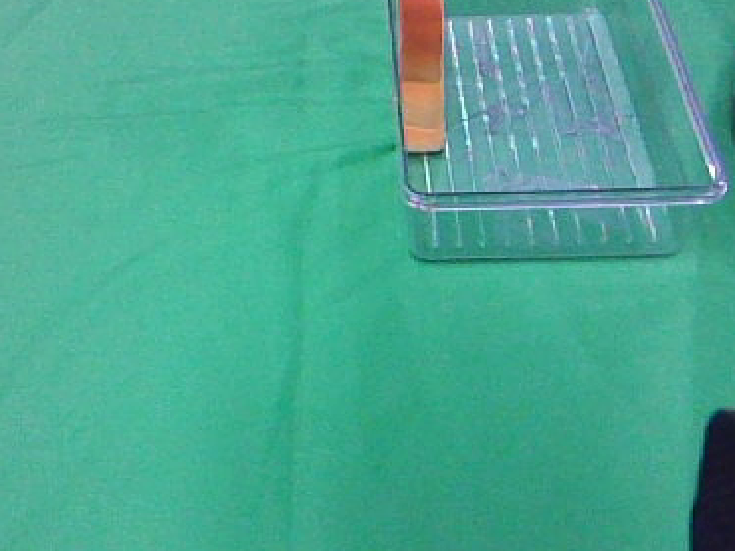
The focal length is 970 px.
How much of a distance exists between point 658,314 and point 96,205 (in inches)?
10.44

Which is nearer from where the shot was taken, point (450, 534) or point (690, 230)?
point (450, 534)

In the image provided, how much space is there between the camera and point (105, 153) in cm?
49.0

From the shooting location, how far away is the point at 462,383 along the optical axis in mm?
412

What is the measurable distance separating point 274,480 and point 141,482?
5.2 centimetres

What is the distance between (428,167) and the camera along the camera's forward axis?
0.48 meters

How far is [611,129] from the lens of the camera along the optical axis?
0.50 metres

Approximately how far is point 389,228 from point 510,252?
57 mm

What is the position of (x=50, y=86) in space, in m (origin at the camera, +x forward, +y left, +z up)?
(0.521, 0.173, 0.103)

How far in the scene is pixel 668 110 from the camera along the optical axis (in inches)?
18.35

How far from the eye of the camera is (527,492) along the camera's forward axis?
38.5cm

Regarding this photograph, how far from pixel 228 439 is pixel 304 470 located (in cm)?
3.4

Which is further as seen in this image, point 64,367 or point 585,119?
point 585,119

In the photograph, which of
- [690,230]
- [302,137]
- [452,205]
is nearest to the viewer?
[452,205]

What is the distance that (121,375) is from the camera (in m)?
0.41

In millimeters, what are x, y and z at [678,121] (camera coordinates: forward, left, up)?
(452, -141, 70)

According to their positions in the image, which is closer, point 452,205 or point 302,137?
point 452,205

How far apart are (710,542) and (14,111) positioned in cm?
46.4

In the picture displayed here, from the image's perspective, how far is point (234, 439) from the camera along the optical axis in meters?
0.40

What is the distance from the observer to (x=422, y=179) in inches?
18.88

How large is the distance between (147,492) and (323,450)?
71 millimetres

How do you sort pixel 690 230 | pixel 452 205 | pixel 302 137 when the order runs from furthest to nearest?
pixel 302 137
pixel 690 230
pixel 452 205

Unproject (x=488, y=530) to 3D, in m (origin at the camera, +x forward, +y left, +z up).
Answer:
(0.375, -0.045, -0.095)
